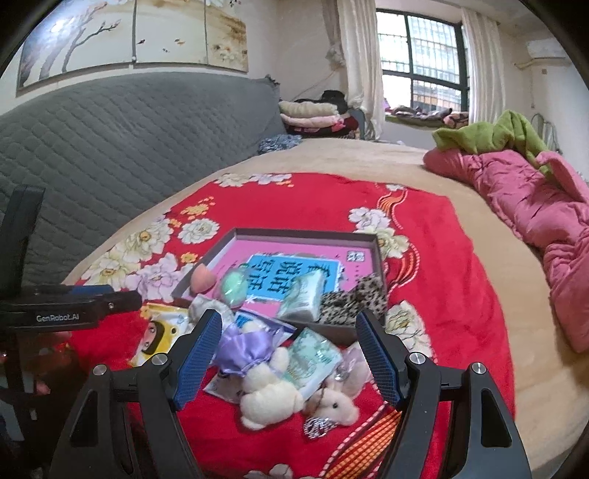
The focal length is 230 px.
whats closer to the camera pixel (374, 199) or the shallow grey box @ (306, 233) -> the shallow grey box @ (306, 233)
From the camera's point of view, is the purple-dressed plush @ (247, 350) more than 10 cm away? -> yes
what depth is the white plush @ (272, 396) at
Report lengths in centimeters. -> roughly 17.5 cm
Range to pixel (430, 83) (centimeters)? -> roughly 220.6 cm
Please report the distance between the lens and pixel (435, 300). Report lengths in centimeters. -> roughly 30.0 cm
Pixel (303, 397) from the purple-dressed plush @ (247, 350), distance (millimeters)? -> roughly 75 mm
